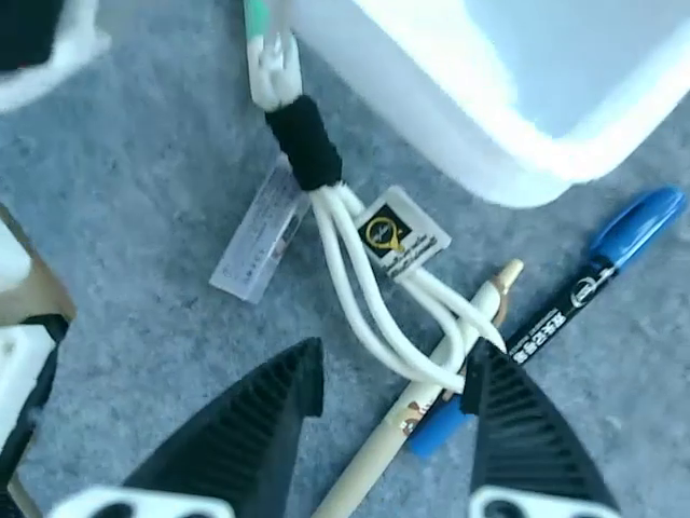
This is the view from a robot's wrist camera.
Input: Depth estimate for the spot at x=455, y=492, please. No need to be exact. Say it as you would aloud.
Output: eighteen centimetres
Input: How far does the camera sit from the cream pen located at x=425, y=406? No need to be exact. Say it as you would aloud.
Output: seventeen centimetres
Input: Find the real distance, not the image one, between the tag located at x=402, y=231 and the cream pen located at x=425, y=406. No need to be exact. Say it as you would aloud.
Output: six centimetres
